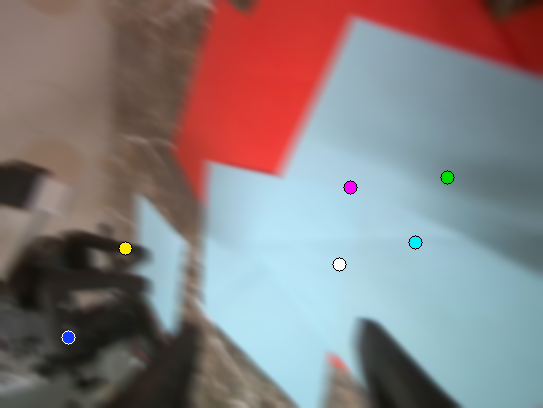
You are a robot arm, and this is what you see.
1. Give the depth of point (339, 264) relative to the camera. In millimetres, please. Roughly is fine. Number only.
170
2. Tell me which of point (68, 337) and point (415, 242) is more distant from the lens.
point (68, 337)
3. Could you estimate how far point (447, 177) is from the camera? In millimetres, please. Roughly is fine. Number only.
121
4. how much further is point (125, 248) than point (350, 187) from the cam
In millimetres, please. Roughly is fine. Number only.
107
